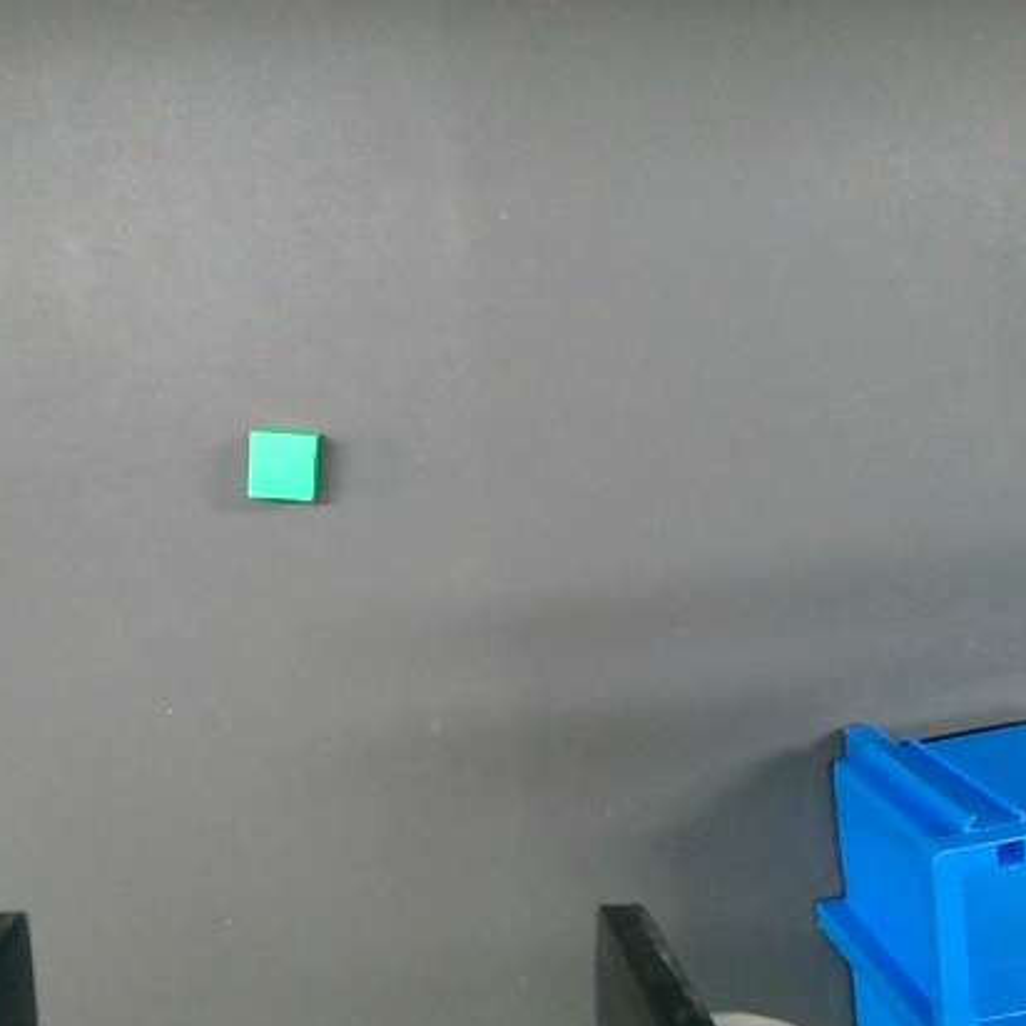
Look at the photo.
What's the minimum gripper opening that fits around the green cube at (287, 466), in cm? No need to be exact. 4 cm
